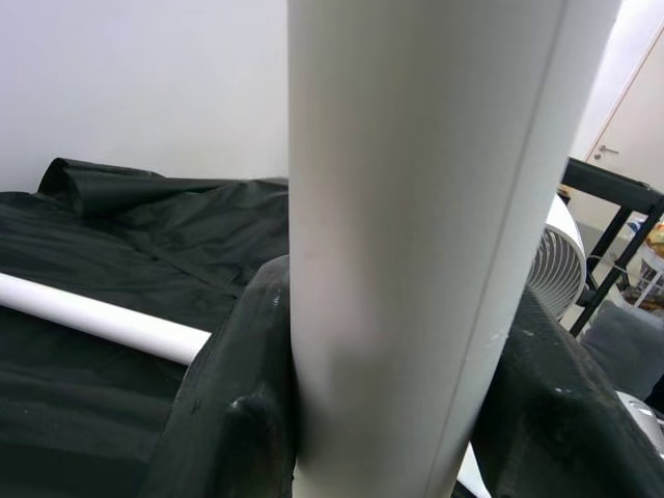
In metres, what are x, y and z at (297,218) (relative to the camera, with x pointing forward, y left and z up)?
(0.056, 0.006, 0.004)

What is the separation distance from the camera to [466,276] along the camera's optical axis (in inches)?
2.07

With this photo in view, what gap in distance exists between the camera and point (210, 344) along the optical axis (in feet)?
0.207

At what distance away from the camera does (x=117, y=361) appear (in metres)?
0.361

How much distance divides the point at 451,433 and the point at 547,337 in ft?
0.065

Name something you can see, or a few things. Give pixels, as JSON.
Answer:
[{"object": "fan", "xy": [554, 259]}, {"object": "black rack", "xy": [609, 186]}, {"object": "leg", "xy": [414, 249]}]

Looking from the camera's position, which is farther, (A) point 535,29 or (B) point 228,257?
(B) point 228,257

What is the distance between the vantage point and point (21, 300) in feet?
1.227

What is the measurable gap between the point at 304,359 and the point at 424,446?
0.022m

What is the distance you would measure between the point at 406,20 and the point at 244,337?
0.151ft

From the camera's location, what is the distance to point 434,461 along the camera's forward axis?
0.213 feet

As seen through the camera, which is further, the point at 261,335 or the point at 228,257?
the point at 228,257

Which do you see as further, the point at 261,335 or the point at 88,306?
the point at 88,306

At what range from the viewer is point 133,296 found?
1.429 feet

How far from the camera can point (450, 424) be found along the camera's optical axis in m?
0.062

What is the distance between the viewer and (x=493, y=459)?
0.064 m

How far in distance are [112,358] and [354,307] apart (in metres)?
0.376

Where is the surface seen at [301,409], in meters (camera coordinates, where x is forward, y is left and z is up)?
(0.066, 0.006, -0.025)
